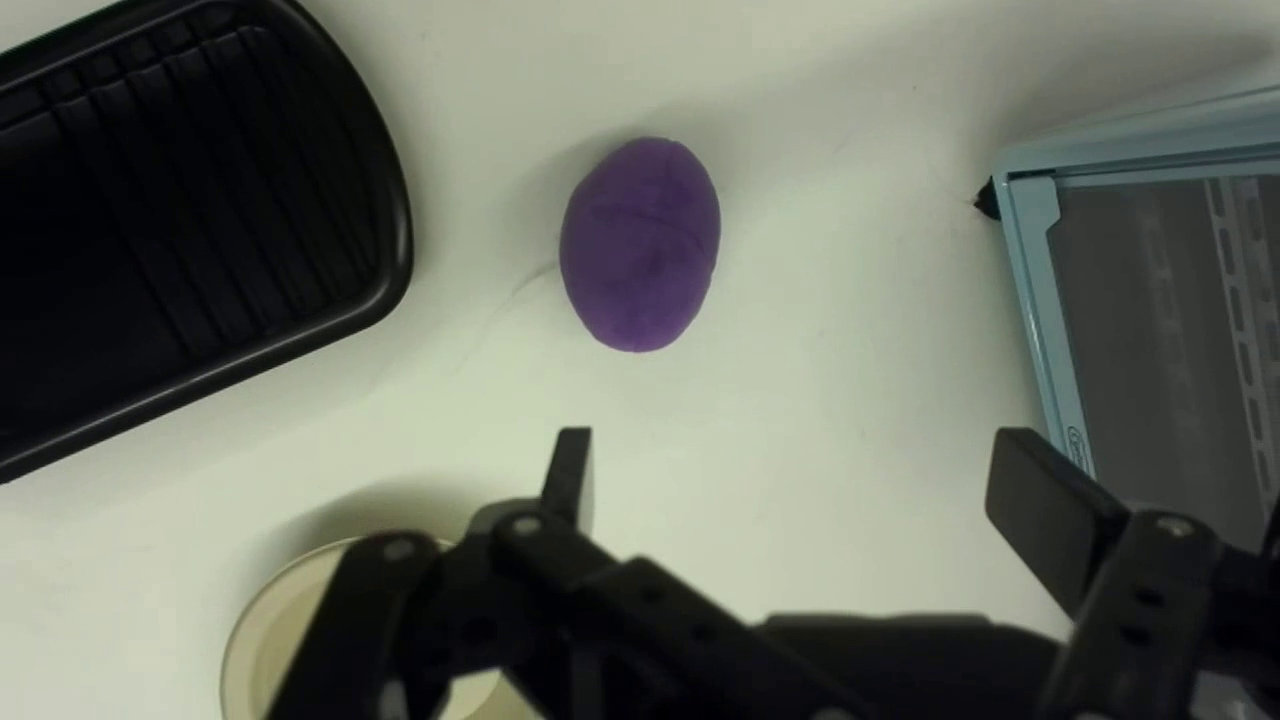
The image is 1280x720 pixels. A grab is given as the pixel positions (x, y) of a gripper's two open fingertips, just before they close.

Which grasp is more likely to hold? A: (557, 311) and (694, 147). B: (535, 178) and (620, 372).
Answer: A

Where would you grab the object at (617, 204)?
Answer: [[541, 294], [727, 204]]

